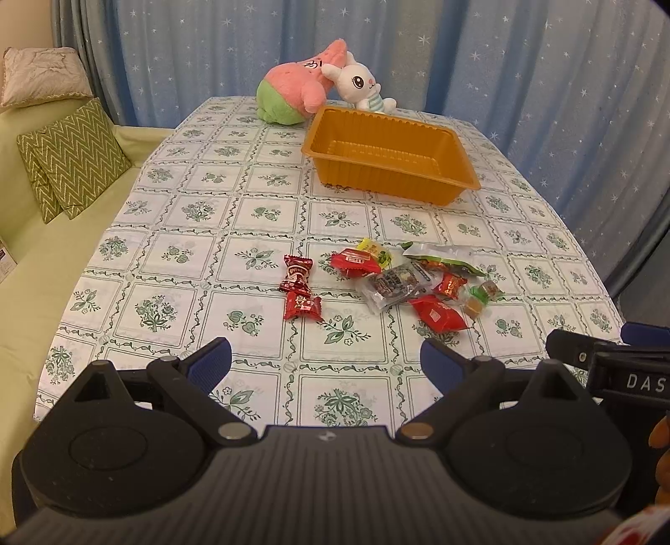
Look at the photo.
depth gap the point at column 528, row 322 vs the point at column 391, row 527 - 29.3 centimeters.
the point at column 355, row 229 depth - 41.5 centimeters.
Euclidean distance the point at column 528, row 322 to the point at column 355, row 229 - 26.0 centimeters.
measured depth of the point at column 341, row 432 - 6.0 centimeters.
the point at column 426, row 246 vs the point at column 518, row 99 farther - The point at column 518, row 99.
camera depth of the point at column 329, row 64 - 56.9 centimeters.
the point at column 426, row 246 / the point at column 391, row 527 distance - 36.1 centimeters.
